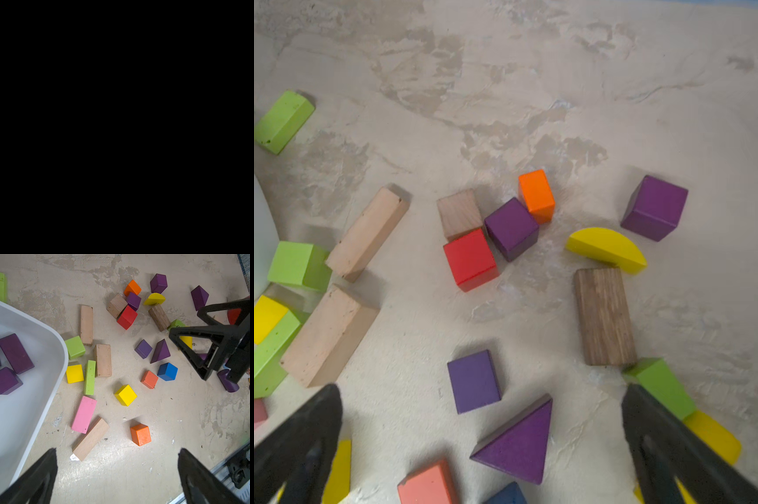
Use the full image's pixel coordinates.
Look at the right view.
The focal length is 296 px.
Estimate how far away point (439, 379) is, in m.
0.21
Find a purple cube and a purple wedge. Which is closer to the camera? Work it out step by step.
Purple cube: at (473, 382), depth ≈ 19.5 cm
Purple wedge: at (517, 443), depth ≈ 17.0 cm
Comparison: 17.0 < 19.5
Answer: purple wedge
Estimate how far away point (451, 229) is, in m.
0.22
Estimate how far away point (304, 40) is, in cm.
35.2
